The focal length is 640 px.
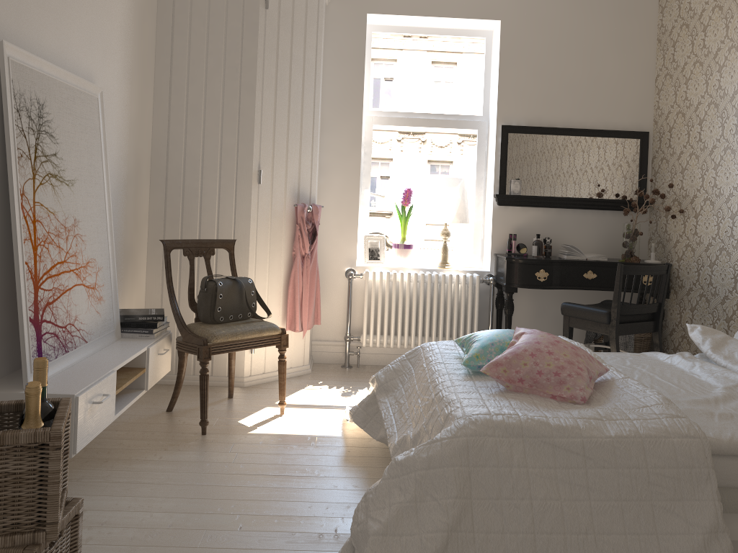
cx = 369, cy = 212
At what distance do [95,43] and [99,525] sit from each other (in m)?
2.03

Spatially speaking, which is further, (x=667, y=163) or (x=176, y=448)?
(x=667, y=163)

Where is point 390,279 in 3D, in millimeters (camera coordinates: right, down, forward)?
(146, 458, 4372)

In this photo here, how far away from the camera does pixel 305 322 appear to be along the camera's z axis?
161 inches

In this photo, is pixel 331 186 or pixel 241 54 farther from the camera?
pixel 331 186

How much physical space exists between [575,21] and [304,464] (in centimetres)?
350

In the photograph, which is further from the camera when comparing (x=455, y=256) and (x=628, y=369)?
(x=455, y=256)

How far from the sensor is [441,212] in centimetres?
444

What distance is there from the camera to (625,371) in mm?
2578

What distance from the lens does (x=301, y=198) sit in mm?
4105

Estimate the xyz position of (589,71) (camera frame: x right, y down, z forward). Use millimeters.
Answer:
(1567, -1004, 4527)

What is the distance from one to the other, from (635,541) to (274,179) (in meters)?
2.82

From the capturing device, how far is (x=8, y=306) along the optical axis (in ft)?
7.46

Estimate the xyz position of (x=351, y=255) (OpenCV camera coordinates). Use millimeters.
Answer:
(-125, 307, 4488)

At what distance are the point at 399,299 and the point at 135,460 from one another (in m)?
2.10

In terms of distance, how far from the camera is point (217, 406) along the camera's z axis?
11.2ft

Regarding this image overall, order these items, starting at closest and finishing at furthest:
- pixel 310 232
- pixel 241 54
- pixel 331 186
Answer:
pixel 241 54 → pixel 310 232 → pixel 331 186

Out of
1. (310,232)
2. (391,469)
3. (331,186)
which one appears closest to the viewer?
(391,469)

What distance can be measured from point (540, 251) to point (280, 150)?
1.87 meters

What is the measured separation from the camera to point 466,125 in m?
4.75

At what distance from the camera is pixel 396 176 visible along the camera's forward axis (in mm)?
4746

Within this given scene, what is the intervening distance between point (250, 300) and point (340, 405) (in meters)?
0.78

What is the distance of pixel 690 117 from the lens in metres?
4.05
